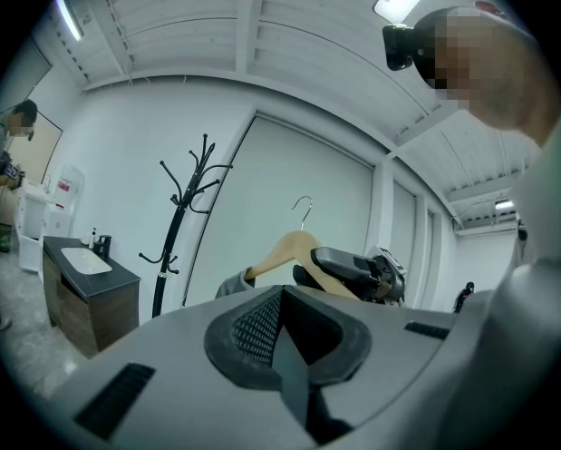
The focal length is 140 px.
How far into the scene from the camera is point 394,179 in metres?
1.59

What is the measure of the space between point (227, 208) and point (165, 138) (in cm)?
85.3

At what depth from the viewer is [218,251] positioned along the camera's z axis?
104.7 cm

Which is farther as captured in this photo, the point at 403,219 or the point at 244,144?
the point at 403,219

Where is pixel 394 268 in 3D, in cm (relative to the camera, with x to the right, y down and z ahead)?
(17.5, 6.7, 16.9)

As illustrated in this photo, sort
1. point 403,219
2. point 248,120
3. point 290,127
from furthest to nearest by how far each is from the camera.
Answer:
point 403,219 > point 290,127 > point 248,120

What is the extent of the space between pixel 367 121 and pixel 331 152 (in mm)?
569

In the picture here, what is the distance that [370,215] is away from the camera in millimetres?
1422

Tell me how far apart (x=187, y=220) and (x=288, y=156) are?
1.07 metres

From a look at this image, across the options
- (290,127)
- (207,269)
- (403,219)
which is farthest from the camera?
(403,219)

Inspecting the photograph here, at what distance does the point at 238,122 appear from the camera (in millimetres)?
1013

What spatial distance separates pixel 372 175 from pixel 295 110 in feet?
4.03

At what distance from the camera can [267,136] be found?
1254 mm

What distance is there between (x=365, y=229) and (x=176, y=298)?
1.89 metres

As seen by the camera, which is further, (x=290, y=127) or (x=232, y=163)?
(x=290, y=127)

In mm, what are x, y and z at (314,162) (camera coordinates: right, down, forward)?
(360, -652, 1333)

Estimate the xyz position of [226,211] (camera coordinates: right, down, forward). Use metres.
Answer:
(-0.454, -0.109, 1.095)

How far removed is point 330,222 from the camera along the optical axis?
50.93 inches

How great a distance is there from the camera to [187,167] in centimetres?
87.9

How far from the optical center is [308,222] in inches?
48.90

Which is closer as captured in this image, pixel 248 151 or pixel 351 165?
pixel 248 151

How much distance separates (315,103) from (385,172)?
3.782 ft

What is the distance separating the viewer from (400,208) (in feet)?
5.13
